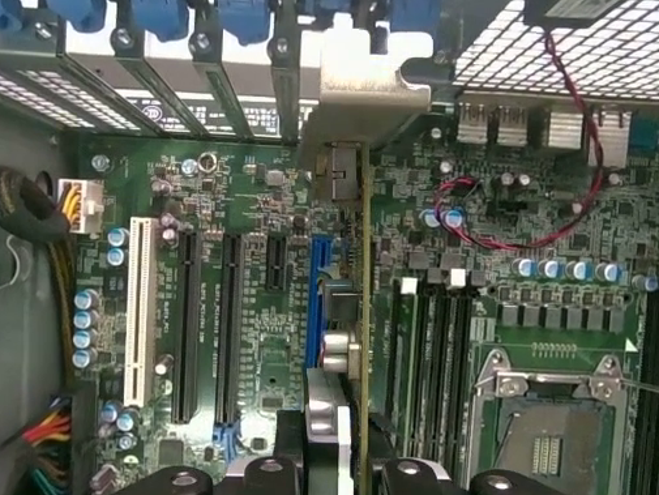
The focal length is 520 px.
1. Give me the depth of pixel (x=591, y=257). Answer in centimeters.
25.2cm
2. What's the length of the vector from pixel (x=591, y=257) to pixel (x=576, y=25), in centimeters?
16.0cm
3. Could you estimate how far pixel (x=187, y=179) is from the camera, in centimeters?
24.0cm
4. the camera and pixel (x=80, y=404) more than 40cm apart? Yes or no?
No
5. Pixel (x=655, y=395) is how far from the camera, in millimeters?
252mm
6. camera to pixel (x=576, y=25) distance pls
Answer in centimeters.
12.0cm
